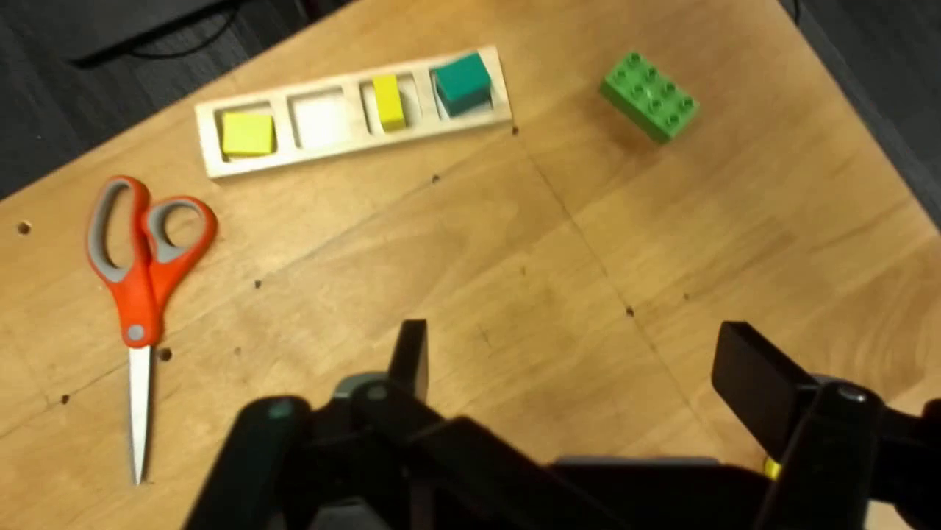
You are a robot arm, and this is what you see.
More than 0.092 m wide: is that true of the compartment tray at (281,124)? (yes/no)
no

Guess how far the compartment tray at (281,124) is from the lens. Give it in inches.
14.7 in or so.

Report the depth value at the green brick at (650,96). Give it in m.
Depth: 0.376 m.

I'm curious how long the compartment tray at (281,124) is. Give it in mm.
Maybe 215 mm.

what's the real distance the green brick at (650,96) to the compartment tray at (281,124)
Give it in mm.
Just about 257 mm.

